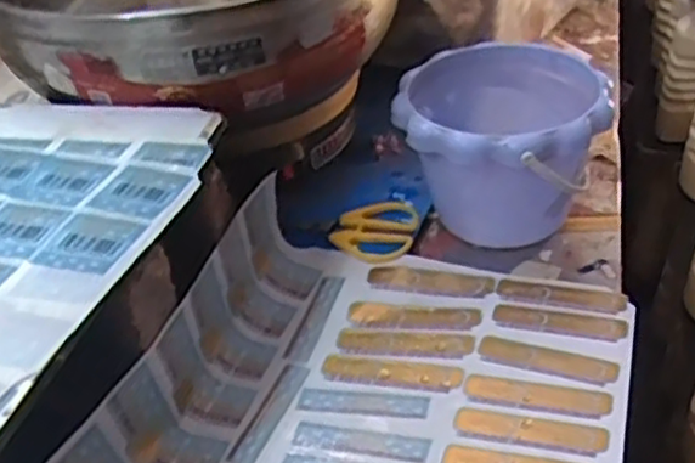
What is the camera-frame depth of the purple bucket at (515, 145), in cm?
63.0
